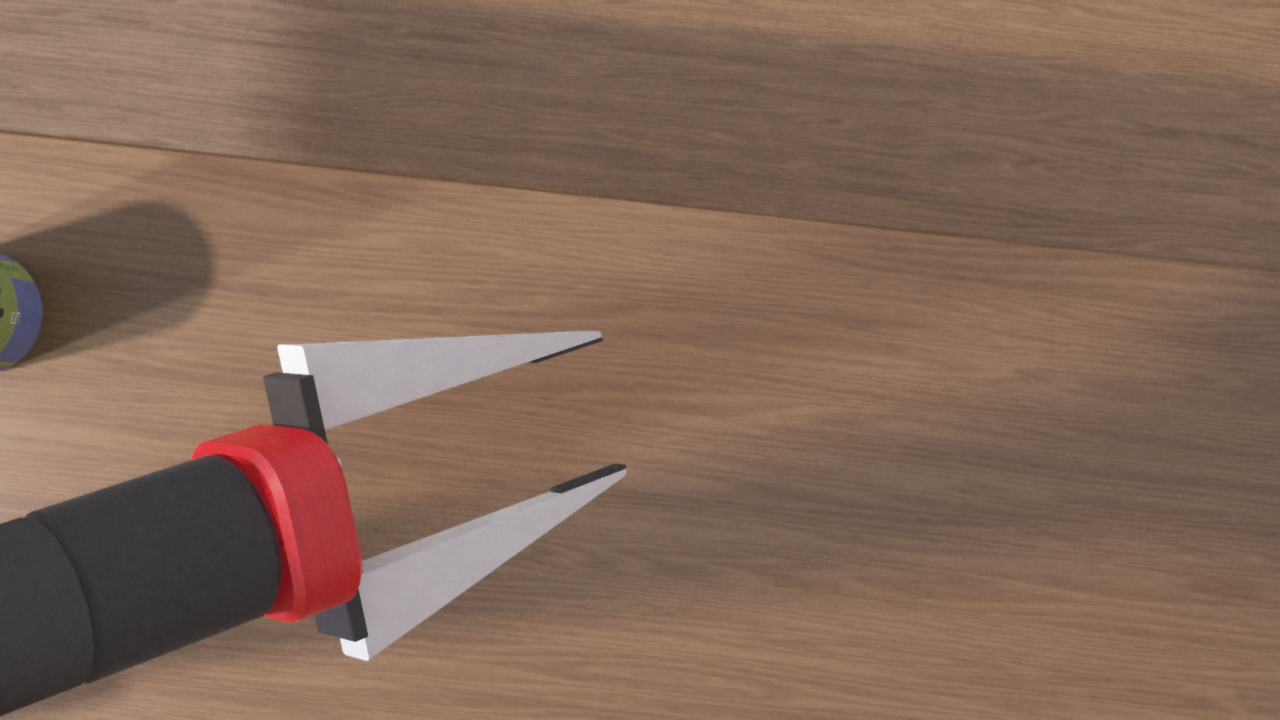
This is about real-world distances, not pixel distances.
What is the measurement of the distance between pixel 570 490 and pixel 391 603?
8.3 centimetres

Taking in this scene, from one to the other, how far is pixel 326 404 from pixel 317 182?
46.2 cm

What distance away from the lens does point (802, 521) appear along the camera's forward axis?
1082mm

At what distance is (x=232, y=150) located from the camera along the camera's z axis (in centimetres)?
180.3

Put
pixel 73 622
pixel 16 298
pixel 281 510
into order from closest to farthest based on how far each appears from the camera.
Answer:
pixel 73 622 → pixel 281 510 → pixel 16 298

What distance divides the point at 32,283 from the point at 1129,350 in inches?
23.05

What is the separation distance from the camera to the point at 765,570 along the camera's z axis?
3.549 feet

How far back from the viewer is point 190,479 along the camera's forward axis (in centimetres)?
60.9

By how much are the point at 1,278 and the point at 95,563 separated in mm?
484

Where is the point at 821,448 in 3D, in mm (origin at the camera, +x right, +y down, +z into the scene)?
(97, 47, 1083)

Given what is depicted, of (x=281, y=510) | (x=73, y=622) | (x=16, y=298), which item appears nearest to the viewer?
(x=73, y=622)

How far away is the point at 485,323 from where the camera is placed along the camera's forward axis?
108.4 centimetres

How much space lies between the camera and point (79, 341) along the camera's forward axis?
108.4 cm

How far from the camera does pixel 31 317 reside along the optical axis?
106.1cm

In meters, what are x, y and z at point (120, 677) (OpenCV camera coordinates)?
(-0.277, 0.169, 1.080)

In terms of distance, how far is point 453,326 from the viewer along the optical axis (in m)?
1.084

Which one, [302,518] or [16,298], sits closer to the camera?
[302,518]

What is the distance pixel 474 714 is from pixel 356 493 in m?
0.134

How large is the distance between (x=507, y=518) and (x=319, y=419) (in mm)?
86

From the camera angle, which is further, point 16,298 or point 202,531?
point 16,298

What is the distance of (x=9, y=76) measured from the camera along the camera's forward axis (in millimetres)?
1804

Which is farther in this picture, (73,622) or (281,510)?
(281,510)

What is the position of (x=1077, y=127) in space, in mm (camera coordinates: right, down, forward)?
(390, -207, 1804)
